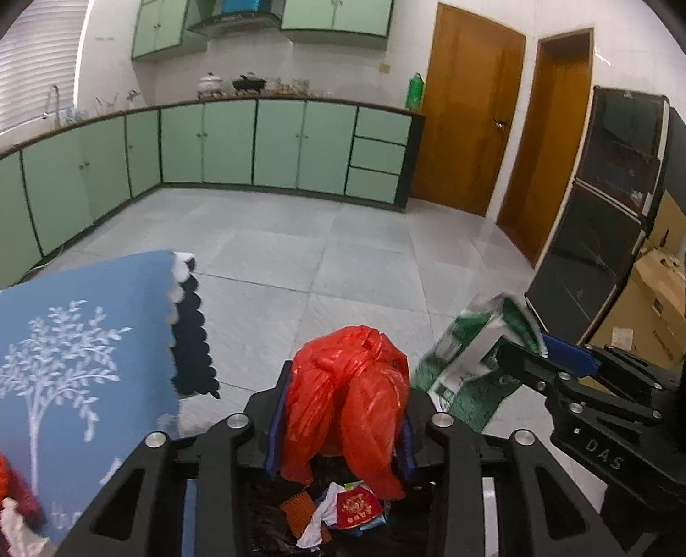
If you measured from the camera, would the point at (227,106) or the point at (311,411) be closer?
The point at (311,411).

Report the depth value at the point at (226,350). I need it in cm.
About 80.6 centimeters.

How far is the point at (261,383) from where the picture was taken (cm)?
About 73.0 centimeters.

